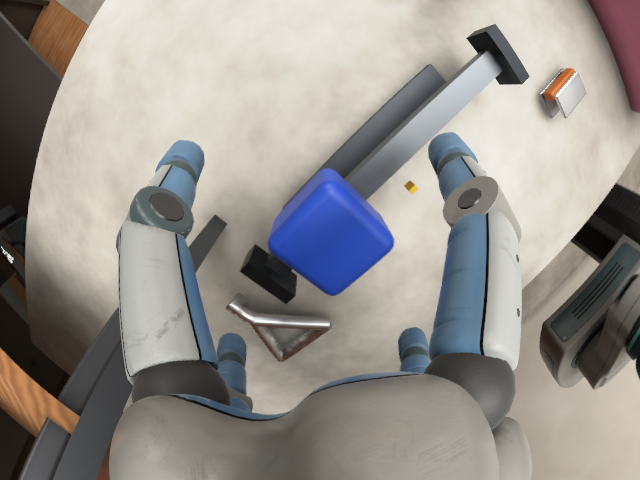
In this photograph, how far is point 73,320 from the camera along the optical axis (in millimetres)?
337

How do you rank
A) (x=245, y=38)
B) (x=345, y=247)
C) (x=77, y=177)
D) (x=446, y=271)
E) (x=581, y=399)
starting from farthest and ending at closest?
(x=581, y=399) → (x=77, y=177) → (x=245, y=38) → (x=345, y=247) → (x=446, y=271)

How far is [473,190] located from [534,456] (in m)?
1.880

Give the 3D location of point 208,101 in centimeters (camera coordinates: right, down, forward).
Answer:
(-9.9, -12.3, 20.6)

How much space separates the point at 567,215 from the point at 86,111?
606 millimetres

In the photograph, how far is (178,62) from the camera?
0.611 ft

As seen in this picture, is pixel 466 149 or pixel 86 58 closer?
pixel 466 149

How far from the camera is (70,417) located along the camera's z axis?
0.122 meters

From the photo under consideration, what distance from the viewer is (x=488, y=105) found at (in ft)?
0.683

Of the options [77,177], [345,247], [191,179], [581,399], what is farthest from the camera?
[581,399]

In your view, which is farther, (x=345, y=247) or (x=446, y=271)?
(x=345, y=247)

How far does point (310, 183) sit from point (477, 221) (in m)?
0.120

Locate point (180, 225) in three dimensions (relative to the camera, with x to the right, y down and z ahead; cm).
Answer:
(-4.1, -0.4, 7.4)

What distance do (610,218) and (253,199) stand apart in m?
0.651

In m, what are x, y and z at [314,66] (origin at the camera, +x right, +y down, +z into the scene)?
(-0.005, -0.146, 0.197)

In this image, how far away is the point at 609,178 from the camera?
23.5 centimetres

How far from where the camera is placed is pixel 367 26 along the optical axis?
17.9 centimetres

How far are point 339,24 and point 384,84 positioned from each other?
0.218 ft

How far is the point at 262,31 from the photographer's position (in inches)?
7.08

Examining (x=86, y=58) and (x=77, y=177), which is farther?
(x=77, y=177)

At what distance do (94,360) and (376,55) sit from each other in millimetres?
392

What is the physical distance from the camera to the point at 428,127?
0.558ft

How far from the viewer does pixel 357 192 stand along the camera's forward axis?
0.183 metres
